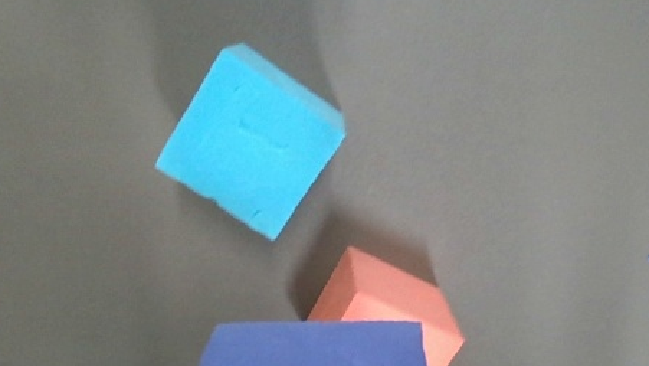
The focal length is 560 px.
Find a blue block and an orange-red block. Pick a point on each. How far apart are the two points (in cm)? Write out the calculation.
Blue block: at (253, 140), depth ≈ 23.6 cm
Orange-red block: at (366, 290), depth ≈ 27.4 cm
Gap across the image ≈ 8.2 cm
Depth gap = 27.4 - 23.6 = 3.8 cm
Distance = sqrt(gap across the image^2 + depth gap^2) = sqrt(8.2^2 + 3.8^2) = 9.0 cm
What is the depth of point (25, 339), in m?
0.33
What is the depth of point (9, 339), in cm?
32.9
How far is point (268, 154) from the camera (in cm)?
23.9
